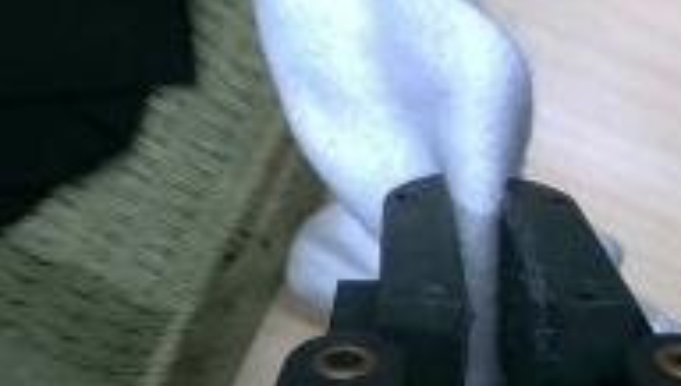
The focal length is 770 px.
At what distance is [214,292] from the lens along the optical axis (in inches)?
9.85

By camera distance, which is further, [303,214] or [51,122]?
[51,122]

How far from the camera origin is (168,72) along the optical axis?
36.0cm

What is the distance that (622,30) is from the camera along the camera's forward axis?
1.181ft

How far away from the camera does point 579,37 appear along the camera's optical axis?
0.361m

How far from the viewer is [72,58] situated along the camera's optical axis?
0.364 m

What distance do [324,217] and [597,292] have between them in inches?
10.46

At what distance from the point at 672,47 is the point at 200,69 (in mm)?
225

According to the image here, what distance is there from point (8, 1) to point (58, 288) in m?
0.134

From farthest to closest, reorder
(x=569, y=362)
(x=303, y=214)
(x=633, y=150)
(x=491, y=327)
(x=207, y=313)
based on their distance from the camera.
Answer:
(x=633, y=150), (x=303, y=214), (x=207, y=313), (x=491, y=327), (x=569, y=362)

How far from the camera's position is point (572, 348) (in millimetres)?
75

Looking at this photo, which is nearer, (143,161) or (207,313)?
(207,313)

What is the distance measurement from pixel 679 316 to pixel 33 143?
0.990 feet

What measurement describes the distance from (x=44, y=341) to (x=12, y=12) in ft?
0.497

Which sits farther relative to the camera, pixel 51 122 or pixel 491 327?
pixel 51 122

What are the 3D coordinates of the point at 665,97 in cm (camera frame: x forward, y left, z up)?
(35.3, -15.4, 4.5)

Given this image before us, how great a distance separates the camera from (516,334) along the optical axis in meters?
0.091

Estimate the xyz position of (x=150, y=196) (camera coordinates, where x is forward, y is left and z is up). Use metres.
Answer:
(0.362, 0.086, -0.002)

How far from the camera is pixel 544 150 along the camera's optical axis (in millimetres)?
354

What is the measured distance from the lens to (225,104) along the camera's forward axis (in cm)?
36.6

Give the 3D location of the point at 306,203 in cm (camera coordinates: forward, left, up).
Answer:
(32.8, 1.3, -0.4)

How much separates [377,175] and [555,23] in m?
0.281

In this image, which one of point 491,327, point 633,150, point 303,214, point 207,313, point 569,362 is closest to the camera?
point 569,362
